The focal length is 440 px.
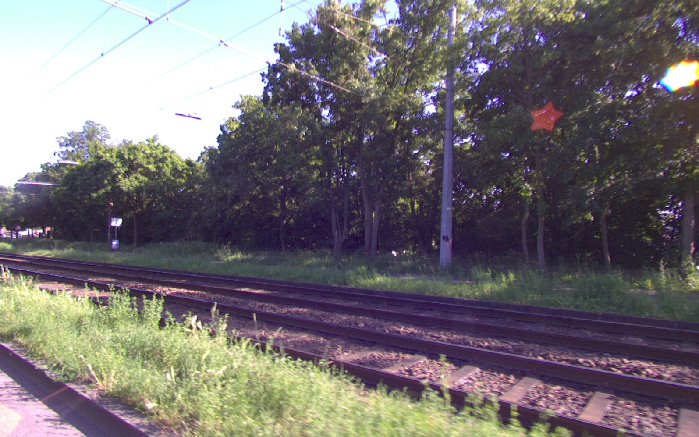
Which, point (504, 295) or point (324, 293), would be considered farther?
point (324, 293)

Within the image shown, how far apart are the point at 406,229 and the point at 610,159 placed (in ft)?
57.1

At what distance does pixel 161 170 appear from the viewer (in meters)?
43.9

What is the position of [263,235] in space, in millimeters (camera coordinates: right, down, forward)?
(-7250, 1382, 36321)

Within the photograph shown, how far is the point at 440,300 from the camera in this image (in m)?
9.80

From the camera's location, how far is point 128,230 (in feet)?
175

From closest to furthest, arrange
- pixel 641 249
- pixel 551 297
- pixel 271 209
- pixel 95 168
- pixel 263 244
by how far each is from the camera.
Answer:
pixel 551 297 → pixel 641 249 → pixel 271 209 → pixel 263 244 → pixel 95 168

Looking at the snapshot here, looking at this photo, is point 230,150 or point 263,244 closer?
point 230,150

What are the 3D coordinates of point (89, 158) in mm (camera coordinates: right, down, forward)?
(-31752, -7078, 51581)

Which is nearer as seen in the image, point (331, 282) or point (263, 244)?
point (331, 282)

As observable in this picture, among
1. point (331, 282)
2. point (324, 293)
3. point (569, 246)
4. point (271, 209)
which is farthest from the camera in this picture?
point (271, 209)

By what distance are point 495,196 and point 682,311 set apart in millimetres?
17691

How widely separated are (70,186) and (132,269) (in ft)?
104

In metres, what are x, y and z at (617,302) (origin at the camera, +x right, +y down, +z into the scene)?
(4.86, 1.49, 8.25)

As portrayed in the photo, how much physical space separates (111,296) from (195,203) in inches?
1325

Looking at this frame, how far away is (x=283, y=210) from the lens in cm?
3967

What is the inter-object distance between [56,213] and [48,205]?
170 cm

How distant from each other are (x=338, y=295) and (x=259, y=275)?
4445 mm

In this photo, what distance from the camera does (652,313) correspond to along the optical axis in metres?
7.75

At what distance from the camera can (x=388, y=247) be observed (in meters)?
29.2

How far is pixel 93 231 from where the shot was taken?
5445 centimetres

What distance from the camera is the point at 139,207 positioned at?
47.8 meters

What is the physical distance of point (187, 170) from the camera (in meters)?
46.1
